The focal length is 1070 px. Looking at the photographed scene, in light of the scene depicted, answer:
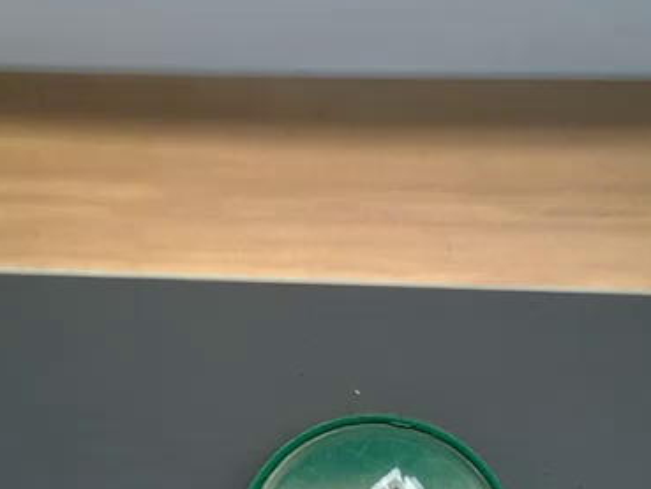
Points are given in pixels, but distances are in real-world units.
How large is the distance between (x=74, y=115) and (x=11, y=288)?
61mm

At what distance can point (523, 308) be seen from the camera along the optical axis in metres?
0.331

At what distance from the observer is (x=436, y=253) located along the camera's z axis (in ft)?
1.109

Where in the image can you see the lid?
(447,475)

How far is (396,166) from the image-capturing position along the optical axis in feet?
1.135

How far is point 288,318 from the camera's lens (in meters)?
0.336

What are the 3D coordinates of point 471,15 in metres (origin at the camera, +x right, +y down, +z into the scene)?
(0.043, -0.068, 0.323)

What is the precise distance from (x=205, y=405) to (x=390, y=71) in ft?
0.407

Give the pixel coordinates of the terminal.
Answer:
[392, 486]

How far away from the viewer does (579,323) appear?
12.92 inches

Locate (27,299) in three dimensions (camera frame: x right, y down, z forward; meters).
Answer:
(-0.096, 0.018, 0.343)

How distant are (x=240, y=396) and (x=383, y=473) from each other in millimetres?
50

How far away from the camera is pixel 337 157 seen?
1.141 feet

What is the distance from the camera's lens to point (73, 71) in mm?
365

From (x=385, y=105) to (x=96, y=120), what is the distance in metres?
0.096

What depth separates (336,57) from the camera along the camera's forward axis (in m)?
0.350
